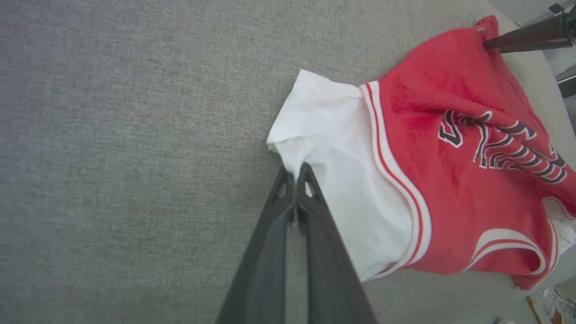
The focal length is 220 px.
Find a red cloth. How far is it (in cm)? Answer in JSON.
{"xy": [473, 164], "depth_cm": 19.9}
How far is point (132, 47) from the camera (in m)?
0.12
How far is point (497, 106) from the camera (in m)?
0.22
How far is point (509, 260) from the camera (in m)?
0.21
